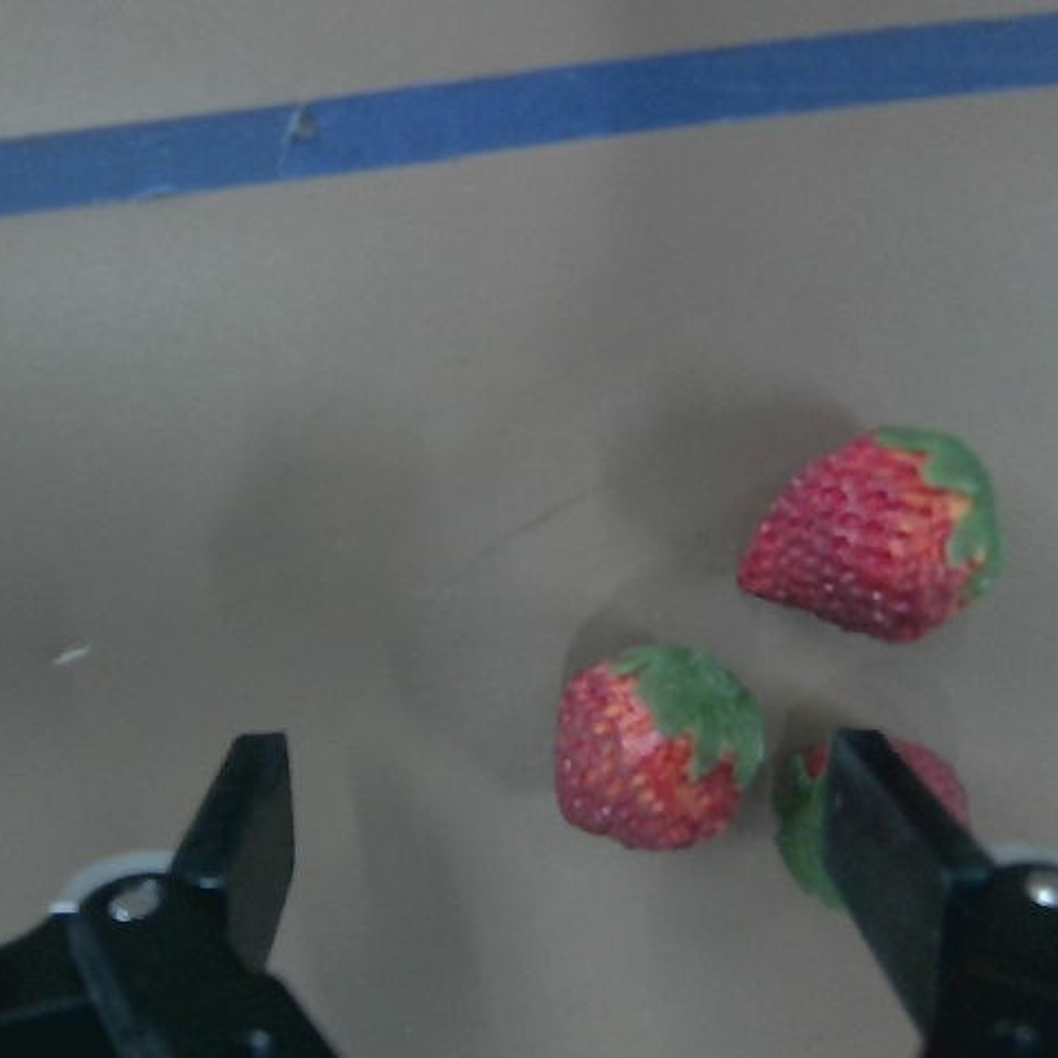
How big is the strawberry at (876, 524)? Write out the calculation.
Real size ≈ 3.2 cm
Endpoints: (782, 489), (997, 569)
Size in the image = √((997 − 782)² + (569 − 489)²) = 229 px
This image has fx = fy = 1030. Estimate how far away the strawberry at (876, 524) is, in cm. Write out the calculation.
Depth = focal length × real size / size in the image = 1030 × 3.2 / 229 = 14.4 cm
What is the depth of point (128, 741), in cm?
17.3
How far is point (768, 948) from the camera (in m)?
0.204
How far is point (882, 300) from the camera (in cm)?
15.9
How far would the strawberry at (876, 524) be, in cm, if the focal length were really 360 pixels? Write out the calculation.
Depth = focal length × real size / size in the image = 360 × 3.2 / 229 = 5.0 cm
